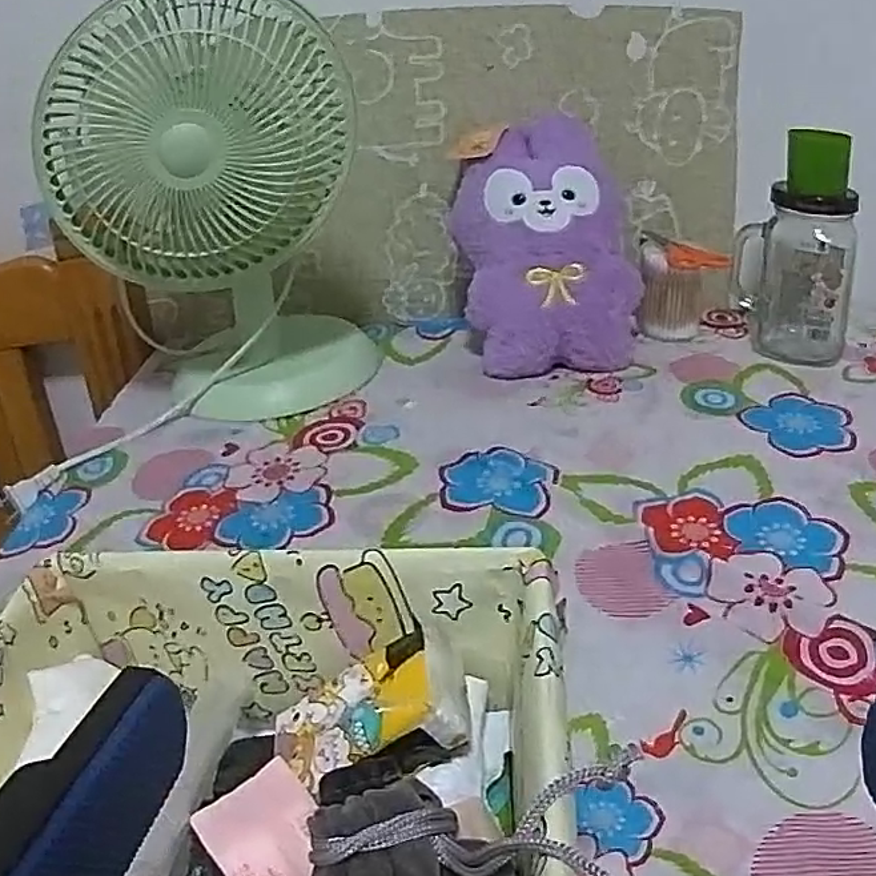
In photo terms, if a rope tied to the green desk fan at pixel (199, 179) is pulled rightwards, does the green desk fan at pixel (199, 179) move toward the centre or away from the centre?
toward the centre
Which vertical line of a 3x3 composition grid lies farther from the small toothpick jar at pixel (678, 292): right or left?
left
Is the list [the small toothpick jar at pixel (678, 292), the green lid at pixel (819, 163)] already sorted by image x from largest to smallest, with x growing rightward?
no
Is the green desk fan at pixel (199, 179) most distant from the left or right edge of the photo?
right
